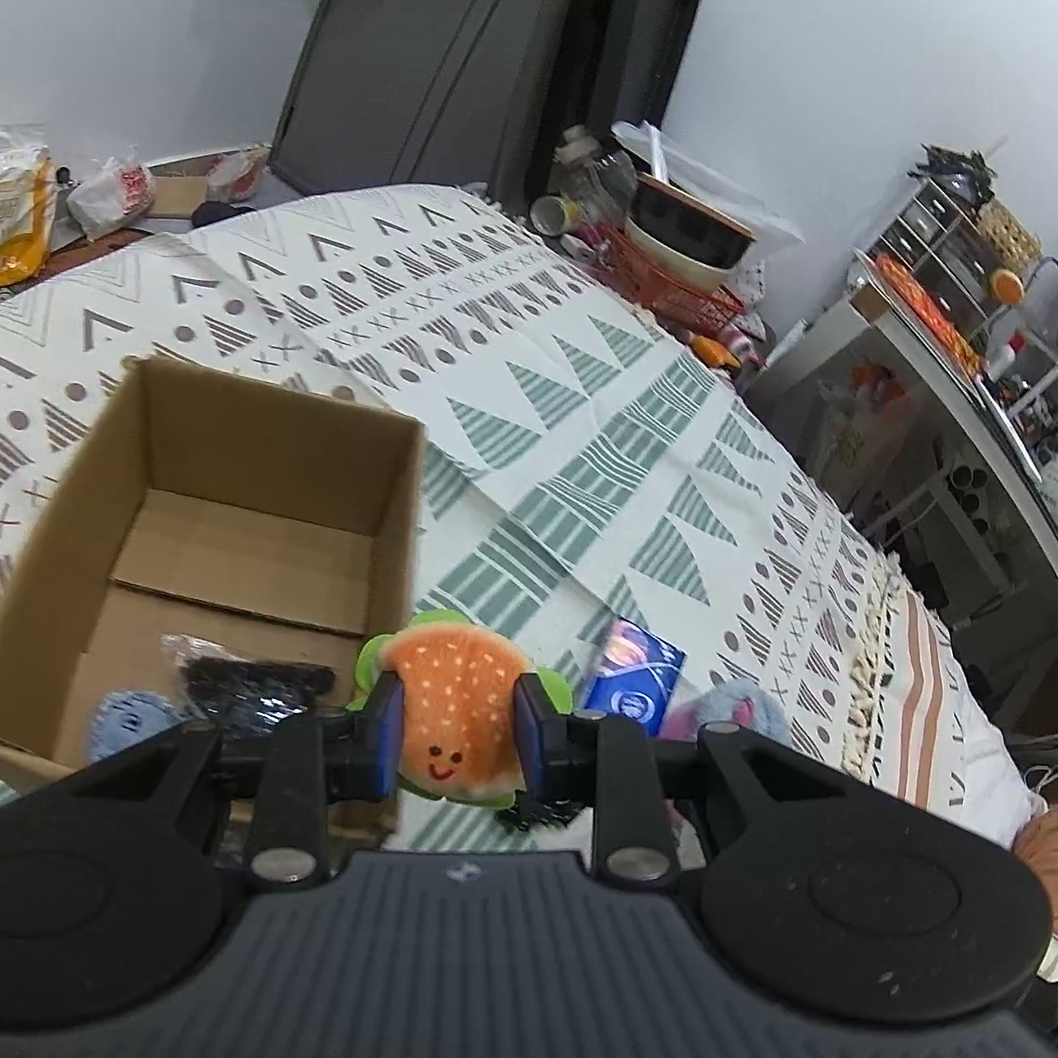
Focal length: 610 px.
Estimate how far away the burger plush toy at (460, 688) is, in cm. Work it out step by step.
Actual size ~ 4.4 cm
Edges: (402, 783), (495, 632)
Apparent size = sqrt((495 - 402)**2 + (783 - 632)**2) = 177 px
Depth = focal length * actual size / apparent size = 610 * 4.4 / 177 = 15.2 cm
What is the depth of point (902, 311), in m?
0.511
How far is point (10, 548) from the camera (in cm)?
26.9
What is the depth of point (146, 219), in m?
1.115
